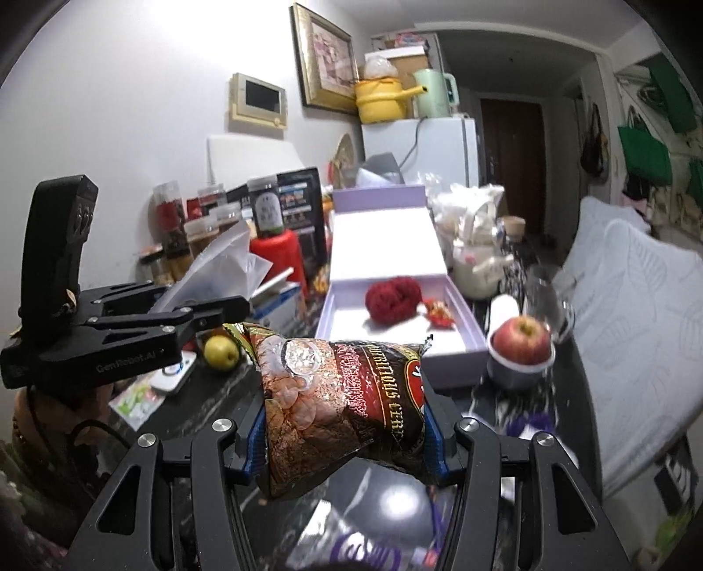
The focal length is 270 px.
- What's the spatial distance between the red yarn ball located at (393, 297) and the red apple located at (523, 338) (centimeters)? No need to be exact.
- The red apple located at (523, 338) lies at a distance from the red yarn ball located at (393, 297) of about 23 cm.
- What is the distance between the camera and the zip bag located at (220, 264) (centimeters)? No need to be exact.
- Measured from the camera, the zip bag located at (220, 264) is 15 cm away.
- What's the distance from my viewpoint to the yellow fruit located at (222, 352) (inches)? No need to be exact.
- The distance between the lens and the yellow fruit located at (222, 352) is 15 in.
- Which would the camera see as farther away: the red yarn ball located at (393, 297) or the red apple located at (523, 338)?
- Between the red yarn ball located at (393, 297) and the red apple located at (523, 338), the greater distance from the camera belongs to the red yarn ball.
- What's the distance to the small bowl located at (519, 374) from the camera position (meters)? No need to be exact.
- The small bowl located at (519, 374) is at a depth of 0.26 m.
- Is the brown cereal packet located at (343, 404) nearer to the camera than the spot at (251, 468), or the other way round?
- Of the brown cereal packet located at (343, 404) and the spot at (251, 468), the one nearer the lens is the spot at (251, 468).
